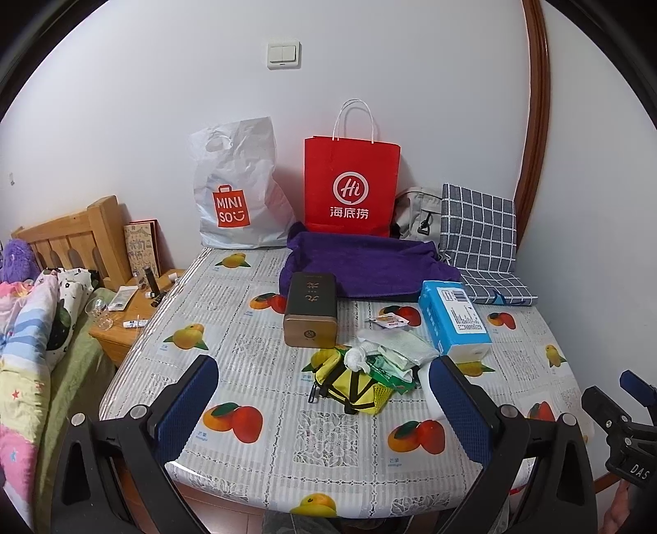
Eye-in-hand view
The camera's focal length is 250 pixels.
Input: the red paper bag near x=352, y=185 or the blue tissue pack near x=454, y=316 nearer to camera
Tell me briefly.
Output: Closer: the blue tissue pack
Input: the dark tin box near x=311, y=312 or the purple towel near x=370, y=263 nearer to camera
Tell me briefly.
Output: Closer: the dark tin box
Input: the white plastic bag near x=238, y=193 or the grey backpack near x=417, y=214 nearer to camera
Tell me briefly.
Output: Closer: the white plastic bag
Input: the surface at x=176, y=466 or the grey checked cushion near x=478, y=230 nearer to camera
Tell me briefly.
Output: Closer: the surface at x=176, y=466
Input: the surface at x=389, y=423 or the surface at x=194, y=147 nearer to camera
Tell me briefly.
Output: Closer: the surface at x=389, y=423
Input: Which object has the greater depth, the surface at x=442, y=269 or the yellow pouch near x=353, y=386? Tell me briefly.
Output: I'd go with the surface at x=442, y=269.
